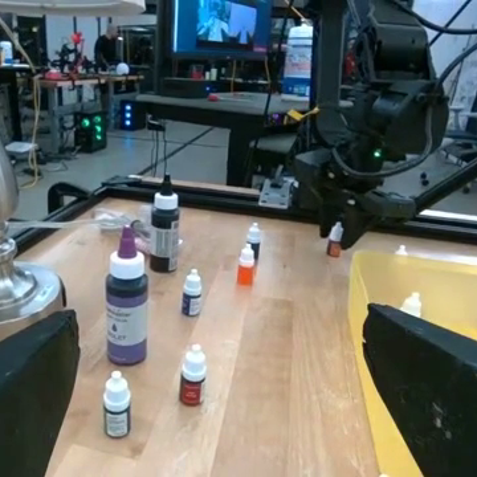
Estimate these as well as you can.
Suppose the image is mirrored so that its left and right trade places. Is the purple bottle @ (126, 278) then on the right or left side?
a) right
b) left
a

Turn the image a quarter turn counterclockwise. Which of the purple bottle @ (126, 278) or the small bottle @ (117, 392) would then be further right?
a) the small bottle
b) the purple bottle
a

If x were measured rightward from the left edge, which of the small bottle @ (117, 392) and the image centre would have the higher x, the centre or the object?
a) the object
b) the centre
b

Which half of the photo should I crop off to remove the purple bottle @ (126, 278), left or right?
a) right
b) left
b

